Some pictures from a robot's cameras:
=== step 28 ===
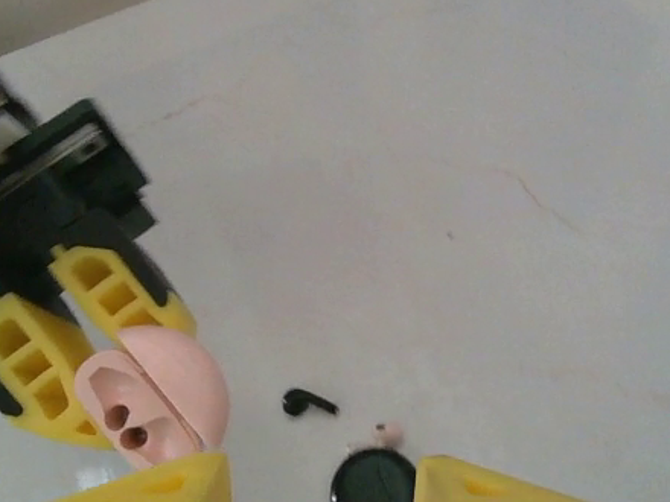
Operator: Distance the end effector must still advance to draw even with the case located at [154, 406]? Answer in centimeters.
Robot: 7.3
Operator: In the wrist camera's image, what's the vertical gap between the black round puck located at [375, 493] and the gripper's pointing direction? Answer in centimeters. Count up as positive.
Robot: -17.0
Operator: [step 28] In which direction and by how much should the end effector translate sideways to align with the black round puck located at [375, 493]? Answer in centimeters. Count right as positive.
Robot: +2.8
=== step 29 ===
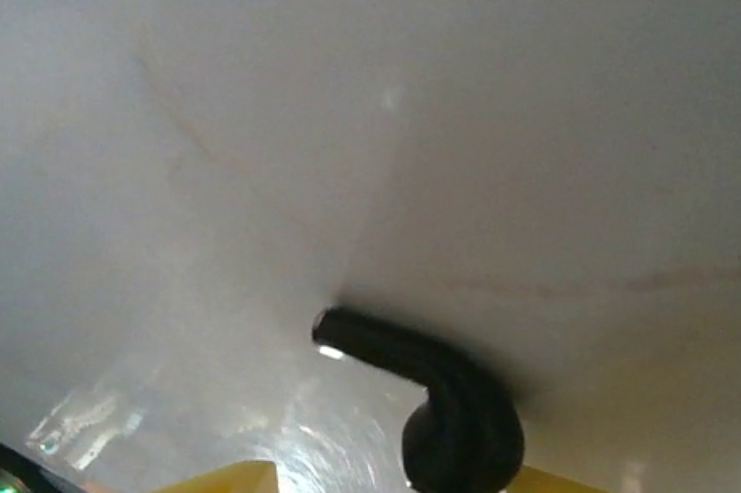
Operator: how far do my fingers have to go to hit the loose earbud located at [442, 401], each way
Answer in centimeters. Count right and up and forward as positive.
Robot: (+0.7, +2.0, -0.4)
